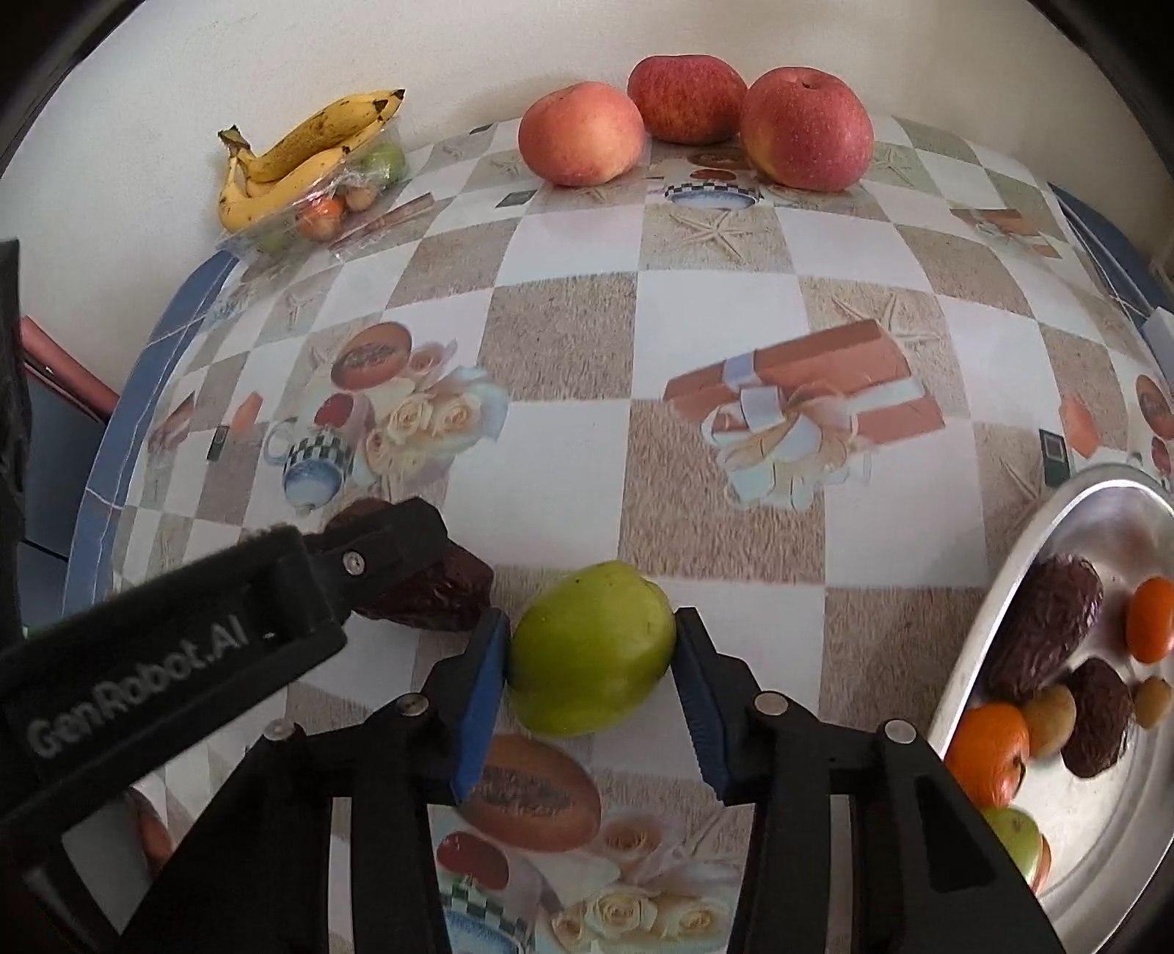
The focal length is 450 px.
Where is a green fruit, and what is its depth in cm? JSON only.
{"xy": [593, 643], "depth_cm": 9.6}
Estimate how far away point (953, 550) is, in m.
0.111
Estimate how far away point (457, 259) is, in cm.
20.4
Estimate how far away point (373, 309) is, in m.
0.208
